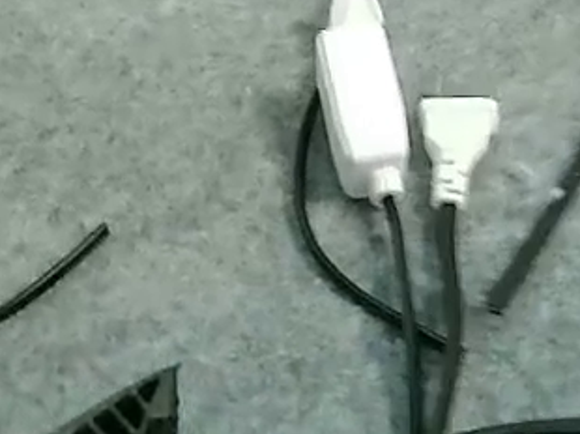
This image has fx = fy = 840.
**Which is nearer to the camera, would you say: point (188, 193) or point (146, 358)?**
Point (146, 358).

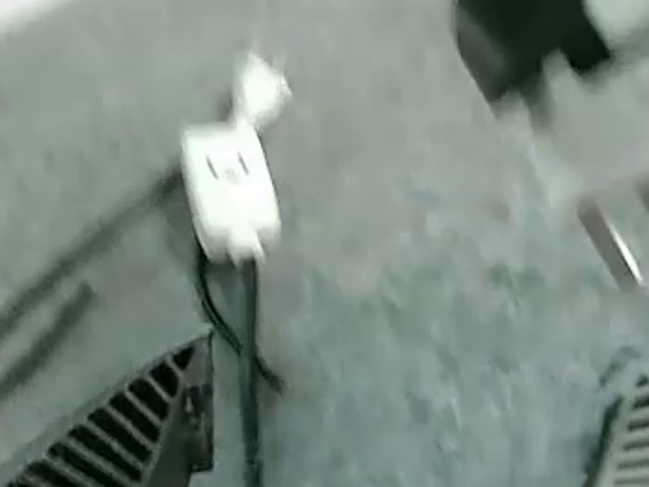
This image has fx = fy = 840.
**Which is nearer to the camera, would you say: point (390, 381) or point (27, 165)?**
Point (390, 381).

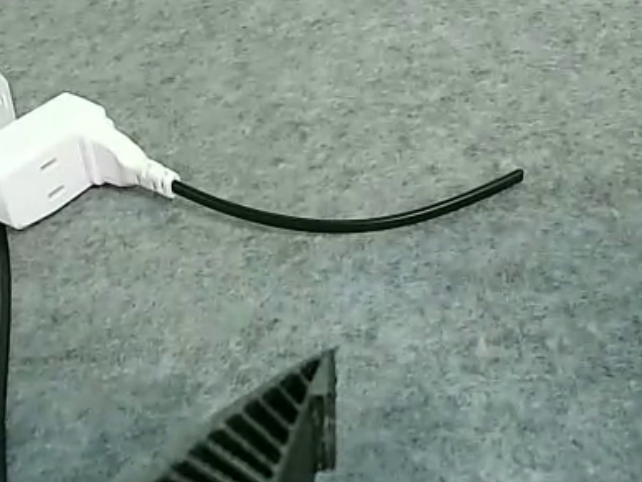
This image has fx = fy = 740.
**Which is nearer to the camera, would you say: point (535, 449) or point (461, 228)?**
Point (535, 449).

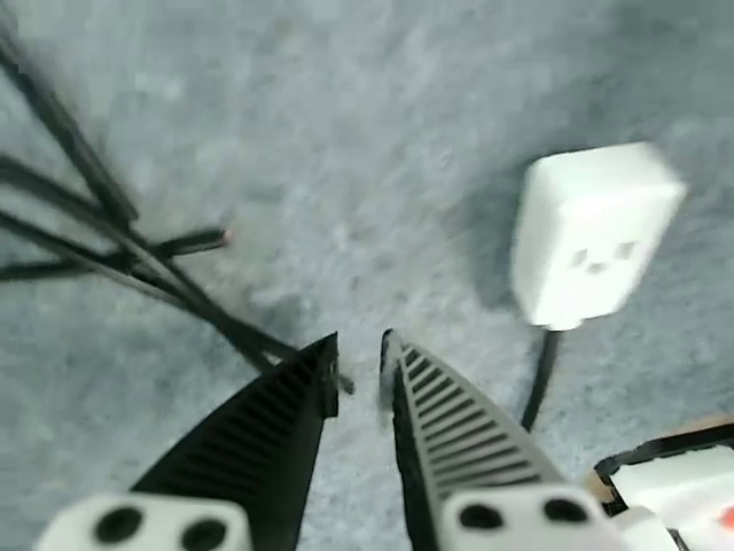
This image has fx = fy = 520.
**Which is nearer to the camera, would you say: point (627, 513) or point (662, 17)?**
Point (662, 17).

